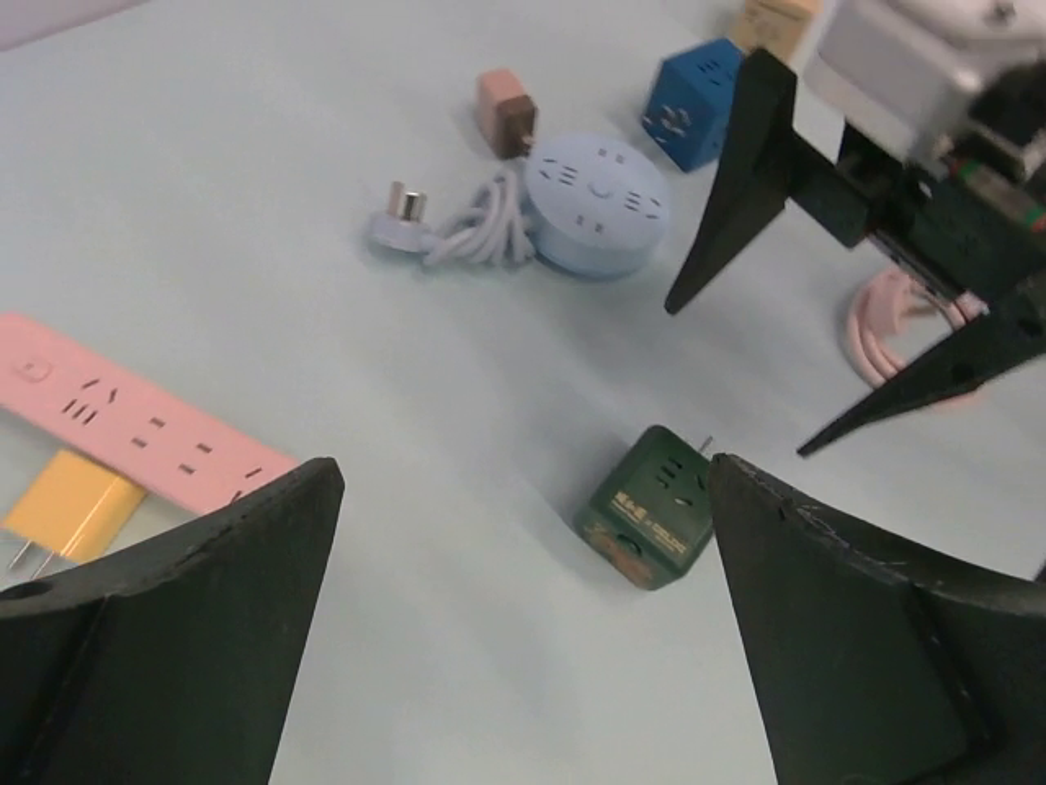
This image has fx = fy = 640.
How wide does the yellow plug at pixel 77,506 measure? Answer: 43 mm
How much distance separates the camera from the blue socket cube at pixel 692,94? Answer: 429 mm
